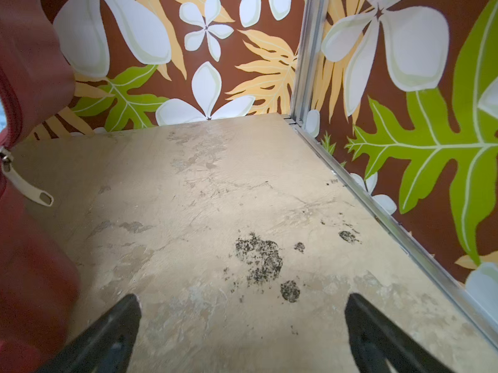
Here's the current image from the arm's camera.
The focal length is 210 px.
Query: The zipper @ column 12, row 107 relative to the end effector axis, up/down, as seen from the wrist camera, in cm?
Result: Looks like 7.1 centimeters up.
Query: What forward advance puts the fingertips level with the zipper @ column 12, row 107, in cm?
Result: Still 7.2 centimeters.
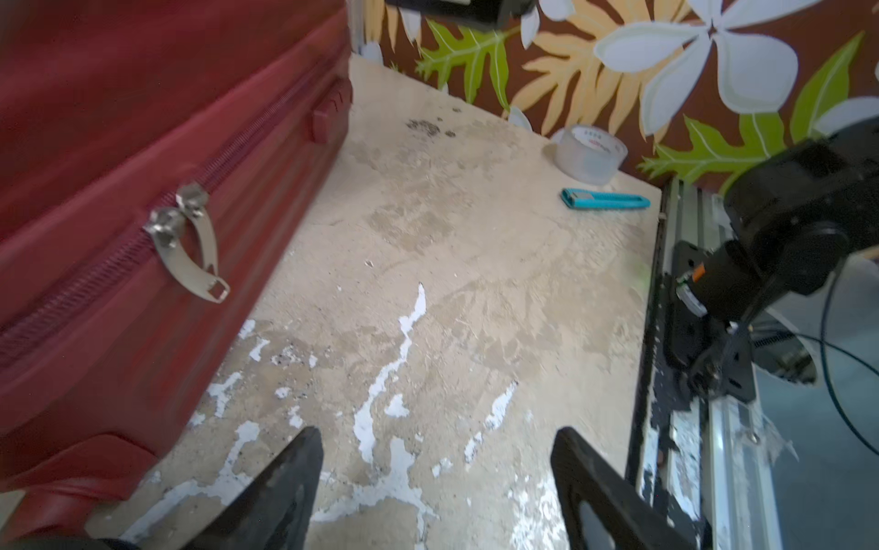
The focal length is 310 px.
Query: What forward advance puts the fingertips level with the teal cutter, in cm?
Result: Still 36.4 centimeters.
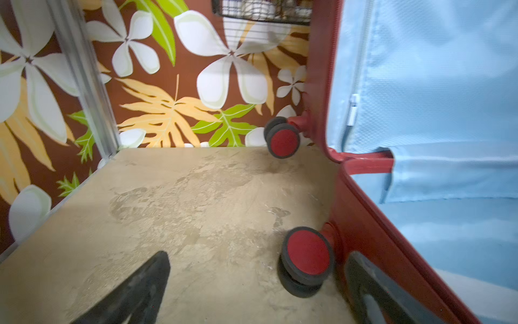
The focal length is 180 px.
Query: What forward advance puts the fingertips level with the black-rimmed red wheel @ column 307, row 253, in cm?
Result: Still 6.9 centimeters.
